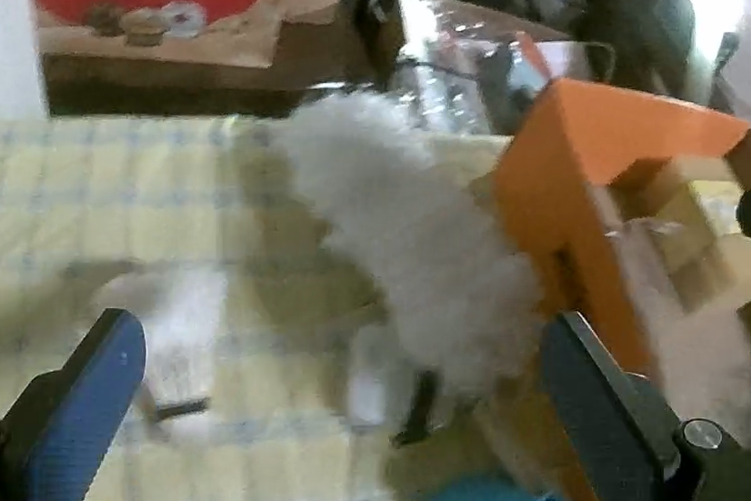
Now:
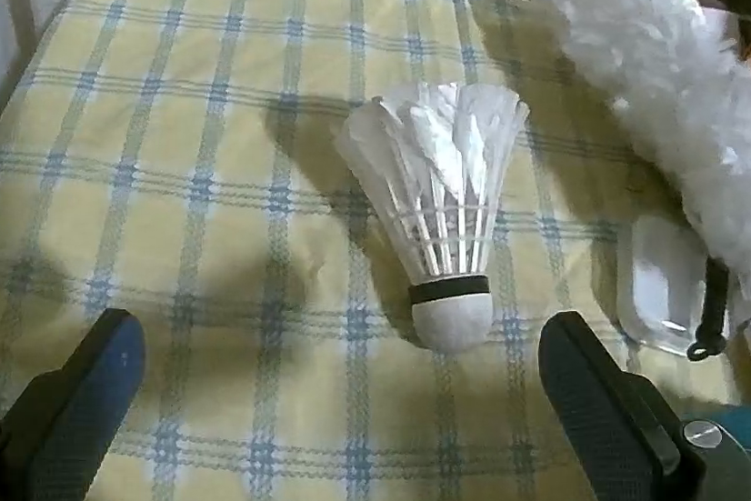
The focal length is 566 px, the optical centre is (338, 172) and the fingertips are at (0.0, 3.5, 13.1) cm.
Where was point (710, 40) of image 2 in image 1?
[421, 171]
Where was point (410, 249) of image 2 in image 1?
[145, 384]
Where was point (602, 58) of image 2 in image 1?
[326, 196]
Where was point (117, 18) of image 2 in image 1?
out of view
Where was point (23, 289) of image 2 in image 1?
out of view
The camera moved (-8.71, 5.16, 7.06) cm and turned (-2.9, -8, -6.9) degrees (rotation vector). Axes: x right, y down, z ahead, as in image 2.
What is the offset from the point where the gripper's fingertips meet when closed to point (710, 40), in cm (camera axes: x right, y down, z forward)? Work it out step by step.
Same point in image 1: (421, 171)
Lens distortion: too large to triangulate
Estimated depth ≈ 21.0 cm
Right of the camera ≈ 16.8 cm
Down from the camera ≈ -5.9 cm
Offset = (right, down, depth) - fingertips = (16.8, -5.9, 21.0) - (0.0, 3.5, 13.1) = (16.8, -9.4, 7.9) cm
Between the fingers? no
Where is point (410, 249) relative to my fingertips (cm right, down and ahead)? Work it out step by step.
Same point in image 1: (145, 384)
Lens distortion: too large to triangulate
Estimated depth ≈ 17.8 cm
Right of the camera = (x - centre x) · depth / focal length = (410 - 338) · 17.8 / 566 = 2.3 cm
Down from the camera = (y - centre y) · depth / focal length = (249 - 172) · 17.8 / 566 = 2.4 cm
Offset = (right, down, depth) - fingertips = (2.3, 2.4, 17.8) - (0.0, 3.5, 13.1) = (2.3, -1.1, 4.7) cm
Between the fingers? no
